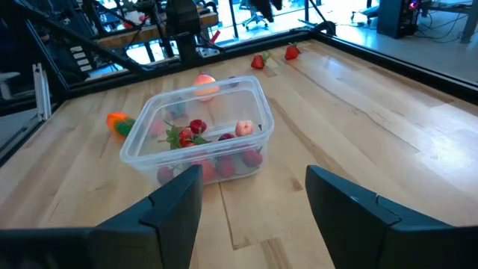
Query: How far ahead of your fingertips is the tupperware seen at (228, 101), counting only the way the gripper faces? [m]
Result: Only counting the approach direction, the tupperware seen at (228, 101) is forward of the fingertip plane by 0.277m.
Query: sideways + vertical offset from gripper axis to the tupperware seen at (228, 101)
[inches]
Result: In the gripper's own frame, pointing the fingers straight at the tupperware seen at (228, 101) calls for a shift of 1.0in left and 1.2in down.
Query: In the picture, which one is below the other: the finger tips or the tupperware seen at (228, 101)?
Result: The finger tips appear below the tupperware seen at (228, 101) in the picture.
